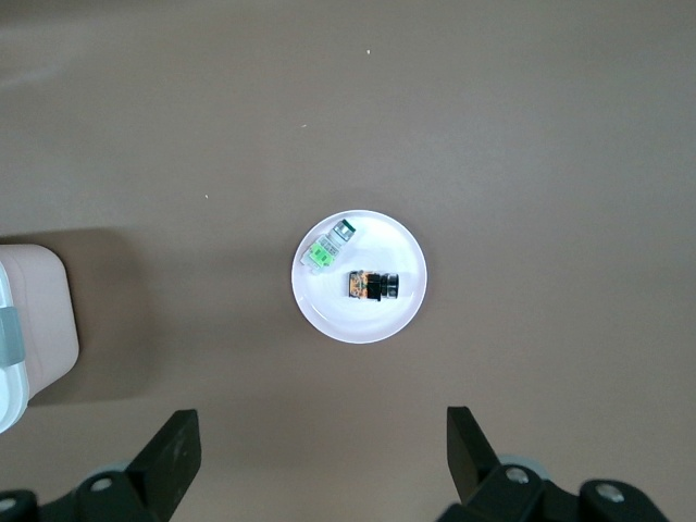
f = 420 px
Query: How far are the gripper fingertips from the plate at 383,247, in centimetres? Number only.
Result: 43.2
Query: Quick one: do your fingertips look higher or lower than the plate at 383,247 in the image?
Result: lower
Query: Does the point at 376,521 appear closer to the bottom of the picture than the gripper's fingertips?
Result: yes
